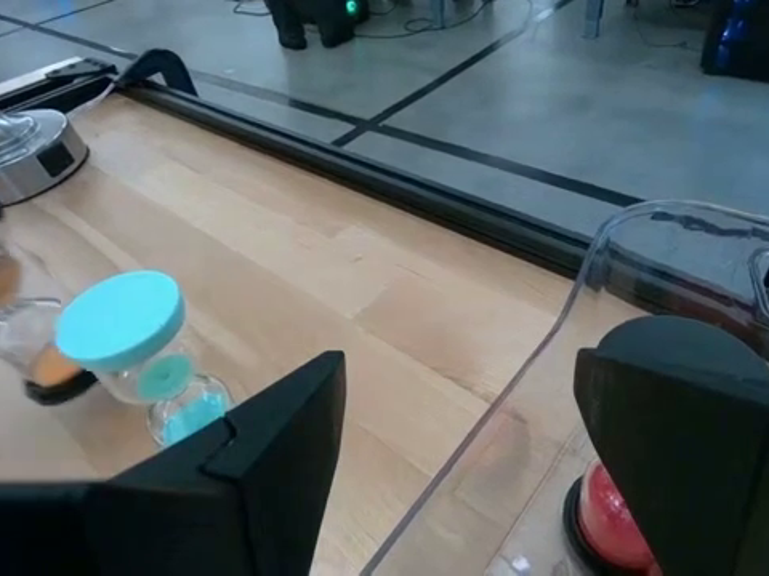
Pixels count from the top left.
Quick one: depth of the red-capped timer at (x=609, y=516)? [centimeters] Leave out the unit. 17.7
Calculate the end-effector-frame translation, excluding approach, that aligns the gripper with the red-capped timer at (x=609, y=516). [centimeters] Leave out the unit. Positive means left and up. (-5.5, -8.0)
